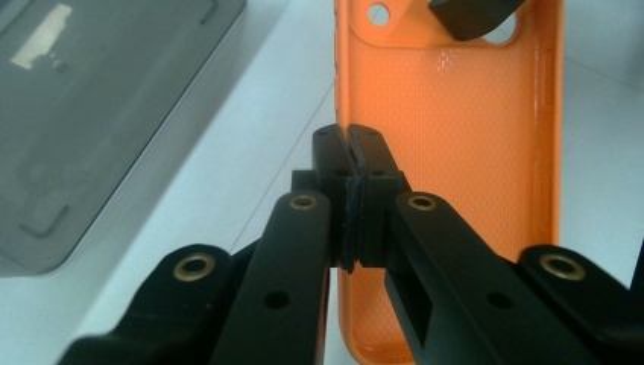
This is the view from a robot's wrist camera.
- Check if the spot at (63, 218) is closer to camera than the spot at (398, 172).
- Nope.
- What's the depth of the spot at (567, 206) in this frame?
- About 19.3cm.
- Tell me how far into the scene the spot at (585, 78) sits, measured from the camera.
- About 21.5cm.
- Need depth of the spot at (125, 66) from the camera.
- About 21.6cm.
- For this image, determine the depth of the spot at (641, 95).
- About 21.1cm.
